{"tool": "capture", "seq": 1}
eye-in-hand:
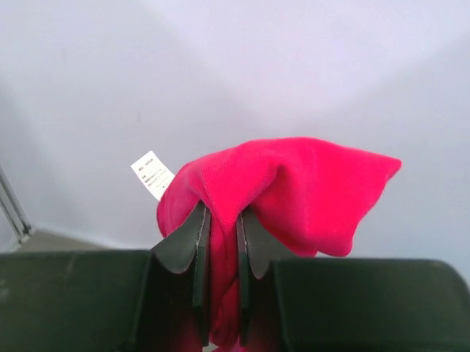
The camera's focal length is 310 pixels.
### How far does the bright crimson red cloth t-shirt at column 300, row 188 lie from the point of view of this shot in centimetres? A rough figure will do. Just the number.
14

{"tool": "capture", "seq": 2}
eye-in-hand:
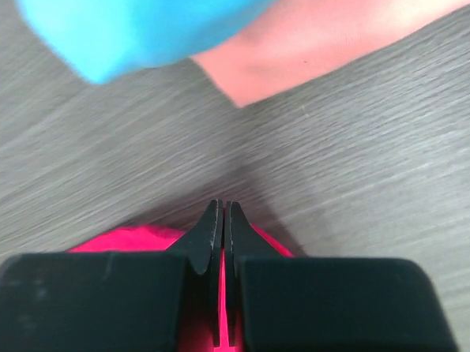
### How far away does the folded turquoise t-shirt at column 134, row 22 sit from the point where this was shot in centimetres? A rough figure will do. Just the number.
11

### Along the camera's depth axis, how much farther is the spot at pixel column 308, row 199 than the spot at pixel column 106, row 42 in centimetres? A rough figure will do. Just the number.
7

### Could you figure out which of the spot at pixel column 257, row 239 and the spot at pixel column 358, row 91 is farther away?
spot at pixel column 358, row 91

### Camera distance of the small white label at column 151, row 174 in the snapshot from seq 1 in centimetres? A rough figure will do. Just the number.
62

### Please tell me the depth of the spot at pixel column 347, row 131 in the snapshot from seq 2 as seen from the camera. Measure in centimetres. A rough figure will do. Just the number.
17

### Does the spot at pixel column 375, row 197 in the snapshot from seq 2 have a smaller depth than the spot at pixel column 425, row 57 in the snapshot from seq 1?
yep

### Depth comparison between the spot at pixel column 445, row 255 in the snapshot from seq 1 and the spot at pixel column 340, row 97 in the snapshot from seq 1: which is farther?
spot at pixel column 445, row 255 in the snapshot from seq 1

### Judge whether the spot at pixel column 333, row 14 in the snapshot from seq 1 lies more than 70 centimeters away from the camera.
nope

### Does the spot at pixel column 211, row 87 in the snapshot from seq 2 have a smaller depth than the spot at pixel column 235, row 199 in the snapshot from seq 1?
nope

